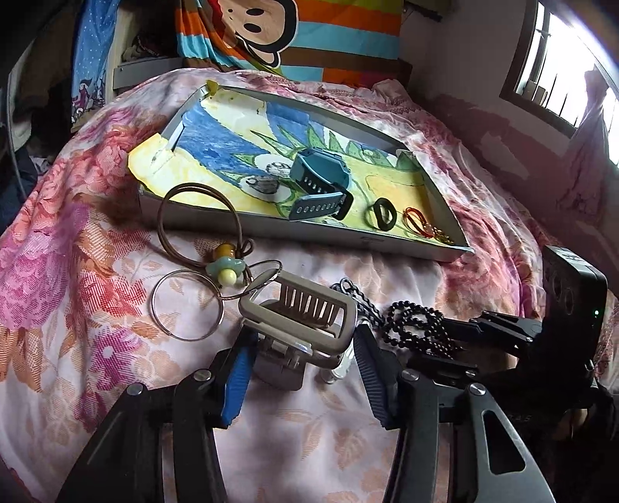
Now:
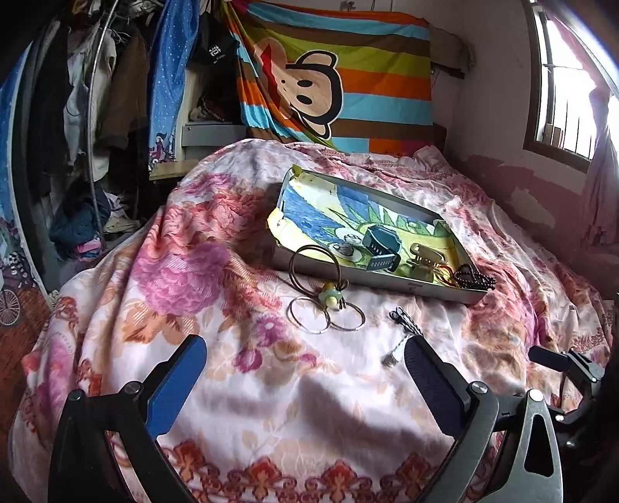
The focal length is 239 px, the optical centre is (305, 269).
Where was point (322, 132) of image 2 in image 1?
[270, 60]
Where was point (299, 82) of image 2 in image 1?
[248, 11]
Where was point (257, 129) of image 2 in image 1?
[193, 59]
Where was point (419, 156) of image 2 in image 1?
[379, 89]
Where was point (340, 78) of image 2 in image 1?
[296, 7]
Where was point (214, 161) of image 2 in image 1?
[127, 96]
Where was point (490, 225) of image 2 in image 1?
[457, 166]
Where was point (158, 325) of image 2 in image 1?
[9, 350]
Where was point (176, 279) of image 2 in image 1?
[33, 269]
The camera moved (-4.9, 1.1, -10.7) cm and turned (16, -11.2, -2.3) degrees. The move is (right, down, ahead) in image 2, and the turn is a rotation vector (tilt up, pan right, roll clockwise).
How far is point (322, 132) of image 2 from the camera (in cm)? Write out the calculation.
In image 1: (270, 60)
Lens distortion: too large to triangulate
Estimated depth ~ 140.5 cm
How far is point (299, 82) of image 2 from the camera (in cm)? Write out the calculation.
In image 1: (248, 11)
Lens distortion: too large to triangulate
Estimated depth ~ 122.7 cm
